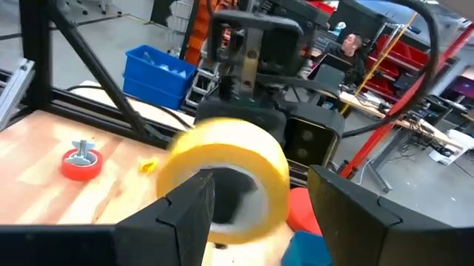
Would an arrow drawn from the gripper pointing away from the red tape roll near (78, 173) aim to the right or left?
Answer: right
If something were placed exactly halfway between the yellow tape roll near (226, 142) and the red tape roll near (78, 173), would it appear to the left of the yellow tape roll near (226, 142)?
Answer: yes
